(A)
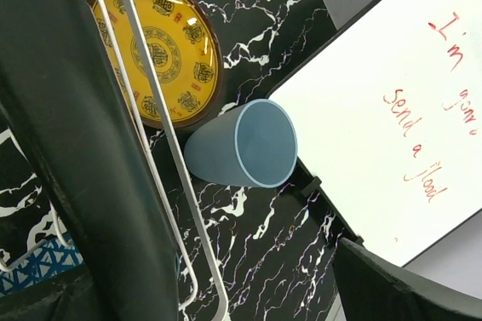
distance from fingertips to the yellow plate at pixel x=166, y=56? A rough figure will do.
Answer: 267 mm.
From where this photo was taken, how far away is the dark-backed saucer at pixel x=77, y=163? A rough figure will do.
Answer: 74 mm.
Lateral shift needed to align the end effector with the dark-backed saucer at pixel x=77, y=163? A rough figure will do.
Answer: Left: 35 mm.
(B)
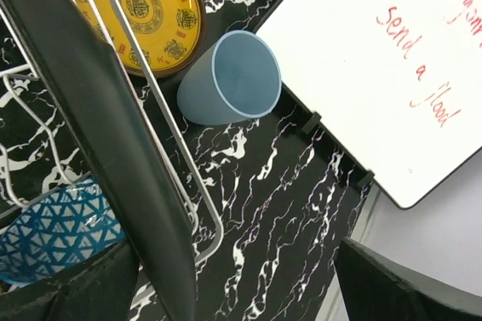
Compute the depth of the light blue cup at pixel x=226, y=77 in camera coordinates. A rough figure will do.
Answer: 358 mm.
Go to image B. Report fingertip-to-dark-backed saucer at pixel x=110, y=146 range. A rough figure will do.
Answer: 70 mm.
